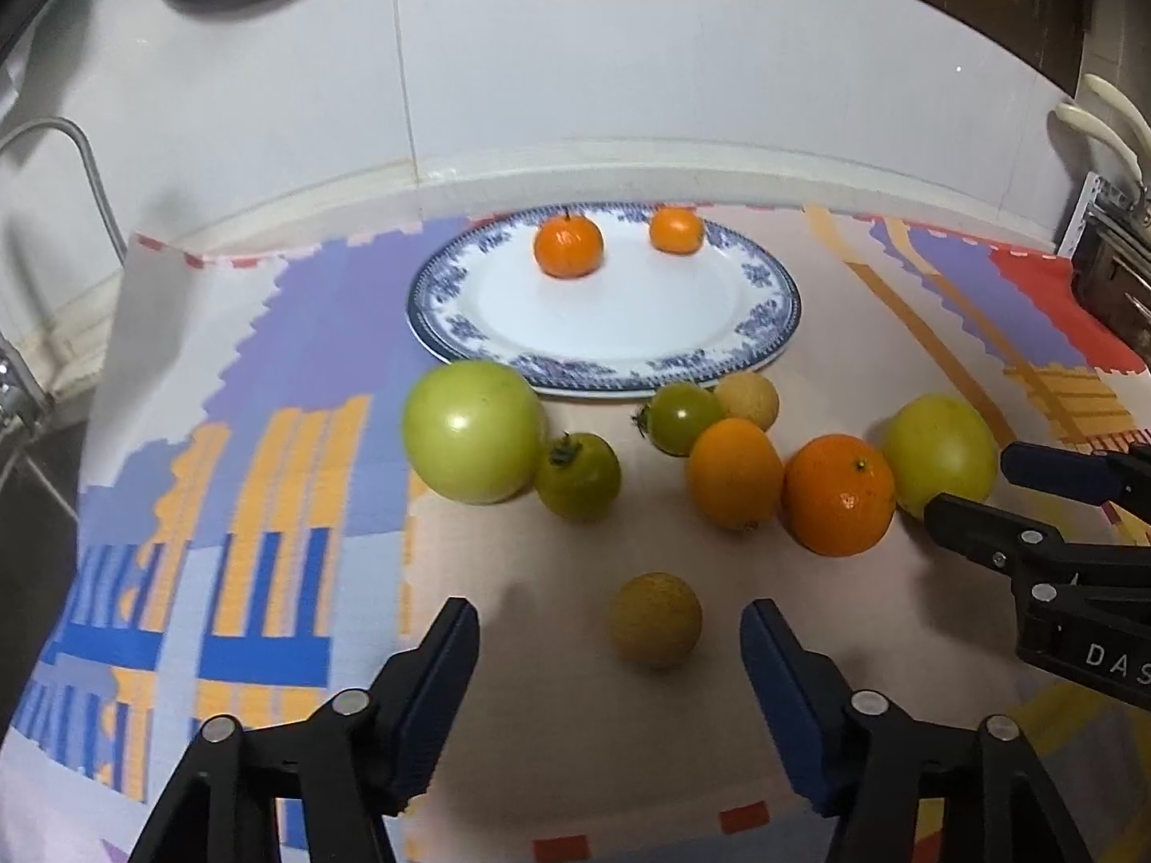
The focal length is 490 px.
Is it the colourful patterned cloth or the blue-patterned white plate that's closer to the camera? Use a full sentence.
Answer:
Between the colourful patterned cloth and the blue-patterned white plate, the one that comes first in depth is the colourful patterned cloth.
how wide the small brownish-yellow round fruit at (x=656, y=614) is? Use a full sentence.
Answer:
From the image, the width of the small brownish-yellow round fruit at (x=656, y=614) is estimated at 2.6 cm.
